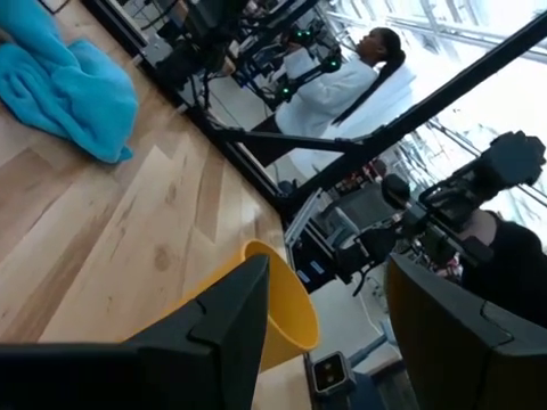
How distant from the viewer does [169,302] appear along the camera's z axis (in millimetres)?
357

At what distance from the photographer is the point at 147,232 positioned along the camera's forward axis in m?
0.40

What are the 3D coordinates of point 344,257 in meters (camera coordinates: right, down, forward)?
(0.186, 0.138, 0.948)

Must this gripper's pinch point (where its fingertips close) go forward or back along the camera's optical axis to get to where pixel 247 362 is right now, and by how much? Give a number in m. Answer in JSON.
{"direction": "back", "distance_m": 0.026}

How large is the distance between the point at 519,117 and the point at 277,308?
4.53 m

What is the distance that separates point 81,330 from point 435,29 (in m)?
5.06

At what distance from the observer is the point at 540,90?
3.38 meters

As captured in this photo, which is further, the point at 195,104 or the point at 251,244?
the point at 195,104

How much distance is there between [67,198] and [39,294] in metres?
0.10

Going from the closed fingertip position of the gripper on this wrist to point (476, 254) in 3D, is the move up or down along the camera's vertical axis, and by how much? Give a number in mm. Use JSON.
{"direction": "down", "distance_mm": 35}

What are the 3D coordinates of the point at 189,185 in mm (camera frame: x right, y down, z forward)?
(-122, -29, 551)

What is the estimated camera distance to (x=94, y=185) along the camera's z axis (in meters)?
0.37

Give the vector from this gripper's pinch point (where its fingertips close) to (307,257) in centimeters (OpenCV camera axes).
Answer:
(6.6, 11.1, 80.4)

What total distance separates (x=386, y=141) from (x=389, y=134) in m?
0.01

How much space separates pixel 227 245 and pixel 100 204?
208mm

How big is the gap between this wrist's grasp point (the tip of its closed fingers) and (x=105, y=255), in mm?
271

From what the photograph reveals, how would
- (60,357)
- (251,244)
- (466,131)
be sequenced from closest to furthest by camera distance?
1. (60,357)
2. (251,244)
3. (466,131)

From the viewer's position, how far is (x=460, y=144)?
4.38 metres

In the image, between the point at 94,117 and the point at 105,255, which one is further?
the point at 94,117

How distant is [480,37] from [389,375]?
3.94 metres

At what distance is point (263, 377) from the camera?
0.41 metres

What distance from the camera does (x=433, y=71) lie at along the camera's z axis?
4.37 m

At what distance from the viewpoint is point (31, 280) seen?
25.6 centimetres

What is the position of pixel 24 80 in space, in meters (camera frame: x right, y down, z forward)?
(-0.229, -0.115, 0.356)

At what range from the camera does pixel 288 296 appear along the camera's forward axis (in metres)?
0.30

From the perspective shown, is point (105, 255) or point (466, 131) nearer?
point (105, 255)

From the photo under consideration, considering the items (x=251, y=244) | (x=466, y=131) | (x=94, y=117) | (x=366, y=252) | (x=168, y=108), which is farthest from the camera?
(x=466, y=131)
